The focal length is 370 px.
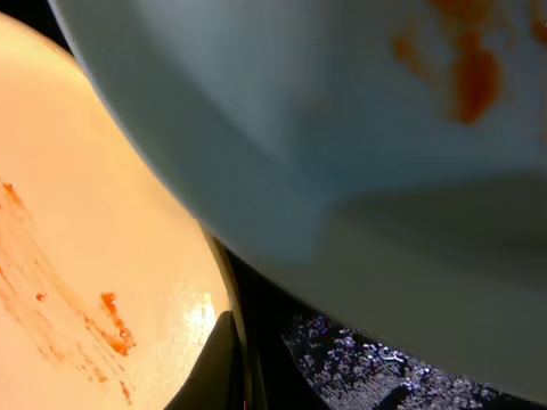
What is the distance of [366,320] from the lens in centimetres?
8.0

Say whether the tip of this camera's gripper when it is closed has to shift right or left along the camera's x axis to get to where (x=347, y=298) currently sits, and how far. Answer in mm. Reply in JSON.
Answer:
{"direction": "right", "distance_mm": 26}

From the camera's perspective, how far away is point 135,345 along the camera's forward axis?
10.9cm

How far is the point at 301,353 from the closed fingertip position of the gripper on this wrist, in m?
0.022

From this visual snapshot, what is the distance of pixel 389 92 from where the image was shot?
7.2cm

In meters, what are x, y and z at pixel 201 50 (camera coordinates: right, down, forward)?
(-0.016, -0.033, 0.078)

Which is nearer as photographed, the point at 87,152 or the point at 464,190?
the point at 464,190

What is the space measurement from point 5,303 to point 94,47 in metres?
0.096

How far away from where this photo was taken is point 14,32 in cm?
8.9

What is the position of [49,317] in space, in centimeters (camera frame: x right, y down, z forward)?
(-7.4, 3.7, 11.5)

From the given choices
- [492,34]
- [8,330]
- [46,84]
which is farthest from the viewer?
[8,330]

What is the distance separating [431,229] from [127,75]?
0.243 feet

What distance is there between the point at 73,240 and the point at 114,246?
15 mm

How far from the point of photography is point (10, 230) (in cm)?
11.2

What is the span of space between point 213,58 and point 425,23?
41 mm

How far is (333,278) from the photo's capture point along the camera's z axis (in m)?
0.081

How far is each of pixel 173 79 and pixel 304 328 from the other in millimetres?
72

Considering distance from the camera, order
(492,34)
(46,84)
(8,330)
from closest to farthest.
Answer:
(492,34)
(46,84)
(8,330)

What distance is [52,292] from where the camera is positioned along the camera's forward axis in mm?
112

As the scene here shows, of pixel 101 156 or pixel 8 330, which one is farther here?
pixel 8 330

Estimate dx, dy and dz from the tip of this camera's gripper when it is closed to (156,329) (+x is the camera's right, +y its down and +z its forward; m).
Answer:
(-0.024, 0.002, 0.011)

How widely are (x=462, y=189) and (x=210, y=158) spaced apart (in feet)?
0.169

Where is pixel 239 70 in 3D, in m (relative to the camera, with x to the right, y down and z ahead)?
(-0.007, -0.028, 0.077)

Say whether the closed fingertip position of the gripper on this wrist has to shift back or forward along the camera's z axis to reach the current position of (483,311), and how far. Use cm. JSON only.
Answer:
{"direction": "back", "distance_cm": 2.0}

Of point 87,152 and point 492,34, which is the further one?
point 87,152

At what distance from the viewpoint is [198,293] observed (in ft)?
0.325

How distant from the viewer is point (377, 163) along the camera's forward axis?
7.7 centimetres
